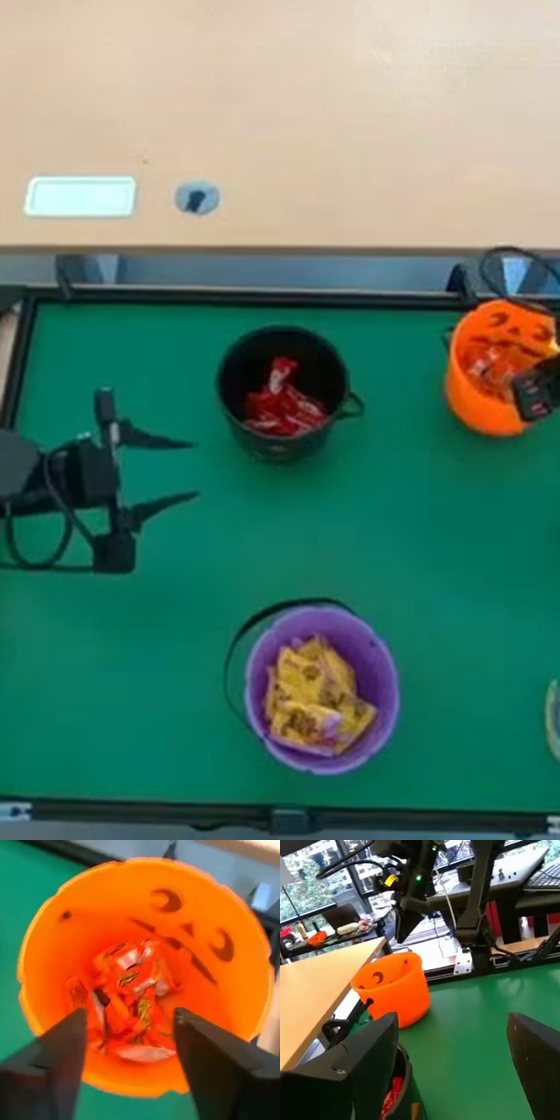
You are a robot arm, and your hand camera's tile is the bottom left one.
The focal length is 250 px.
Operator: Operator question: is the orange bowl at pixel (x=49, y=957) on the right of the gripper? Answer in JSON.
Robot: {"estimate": false}
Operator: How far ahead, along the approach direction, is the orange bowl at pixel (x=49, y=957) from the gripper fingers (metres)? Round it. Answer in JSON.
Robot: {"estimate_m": 0.12}
